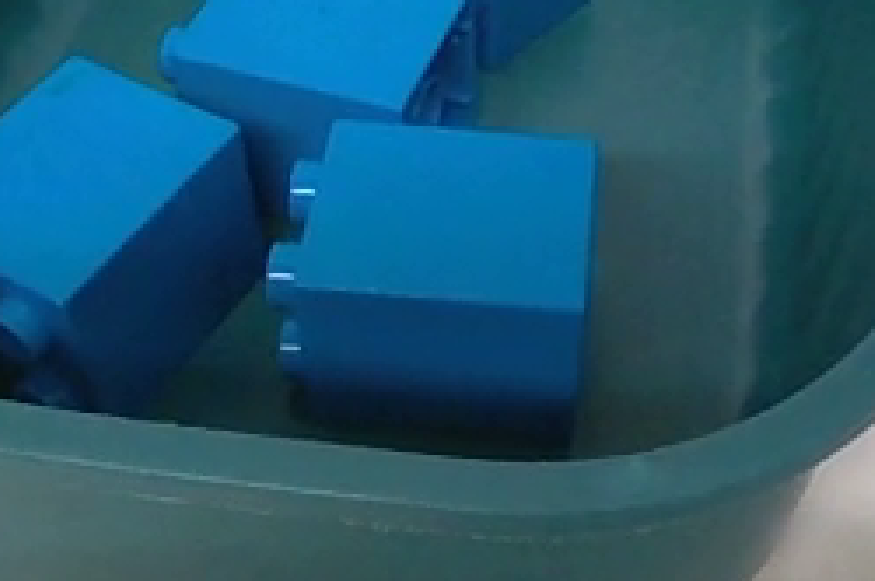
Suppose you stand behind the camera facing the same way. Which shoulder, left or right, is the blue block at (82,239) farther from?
right
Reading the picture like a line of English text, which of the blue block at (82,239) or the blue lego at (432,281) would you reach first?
the blue block
